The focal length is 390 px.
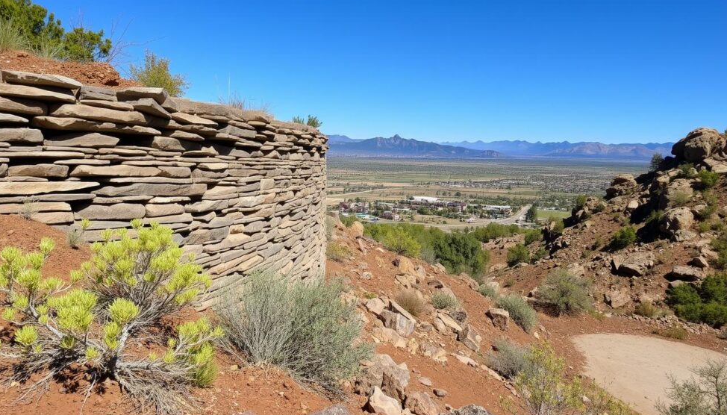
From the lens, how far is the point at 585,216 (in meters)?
27.2

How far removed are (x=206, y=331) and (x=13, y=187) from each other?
218 cm

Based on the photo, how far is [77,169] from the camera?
11.8ft

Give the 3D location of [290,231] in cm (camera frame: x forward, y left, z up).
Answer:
(618, 115, -37)

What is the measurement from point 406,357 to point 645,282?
659 inches

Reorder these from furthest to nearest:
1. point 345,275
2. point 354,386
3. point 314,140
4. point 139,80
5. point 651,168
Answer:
point 651,168 → point 345,275 → point 314,140 → point 139,80 → point 354,386

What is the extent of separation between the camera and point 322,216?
8559 mm

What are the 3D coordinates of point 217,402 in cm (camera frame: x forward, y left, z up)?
(313, 117, -156)

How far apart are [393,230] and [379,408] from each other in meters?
15.1

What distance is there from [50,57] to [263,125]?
3130 mm

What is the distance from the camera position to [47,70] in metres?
4.44

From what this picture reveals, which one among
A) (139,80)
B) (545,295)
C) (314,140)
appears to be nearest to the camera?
(139,80)

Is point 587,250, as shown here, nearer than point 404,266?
No

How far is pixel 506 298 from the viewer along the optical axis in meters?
13.4

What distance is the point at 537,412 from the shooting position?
17.4 feet

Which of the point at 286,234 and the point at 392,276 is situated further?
the point at 392,276

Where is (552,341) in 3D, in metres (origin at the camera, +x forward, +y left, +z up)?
(12.93, -6.33, -4.48)

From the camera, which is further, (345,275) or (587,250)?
(587,250)

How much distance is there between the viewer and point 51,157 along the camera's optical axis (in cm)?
351

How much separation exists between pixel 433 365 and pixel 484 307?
19.8 ft

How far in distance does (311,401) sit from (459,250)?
62.3ft

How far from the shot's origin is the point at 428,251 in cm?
1888

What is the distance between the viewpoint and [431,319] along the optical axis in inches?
368
